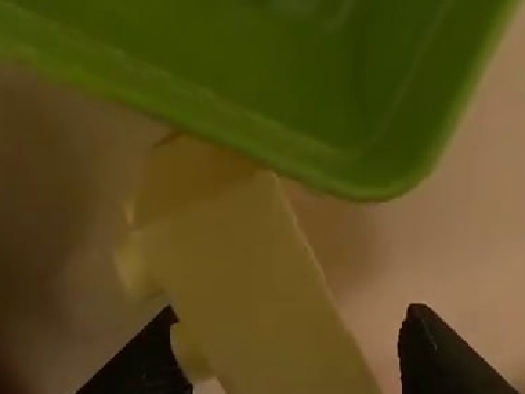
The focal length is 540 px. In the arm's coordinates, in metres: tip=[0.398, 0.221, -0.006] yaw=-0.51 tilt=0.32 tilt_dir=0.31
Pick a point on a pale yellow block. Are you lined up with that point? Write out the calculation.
Pale yellow block: pixel (252, 300)
Going straight down, the gripper lands at: (295, 335)
Error right in the image ≈ -0.010 m
Error up in the image ≈ 0.020 m
Image right, in the arm's axes = (cos(yaw), sin(yaw)) = (cos(-0.51), sin(-0.51)) = (0.873, -0.488)
Image up, in the arm's axes = (-sin(yaw), cos(yaw)) = (0.488, 0.873)
Move = error right * image right + error up * image up = -0.010 * (0.873, -0.488) + 0.020 * (0.488, 0.873) = (0.001, 0.022) m
Goal = tip + move = (0.398, 0.221) + (0.001, 0.022) = (0.399, 0.243) m
Distance to move = sqrt(0.001^2 + 0.022^2) = 0.022 m
Lined up (within 0.02 m)? 0.022 >= 0.02, so no
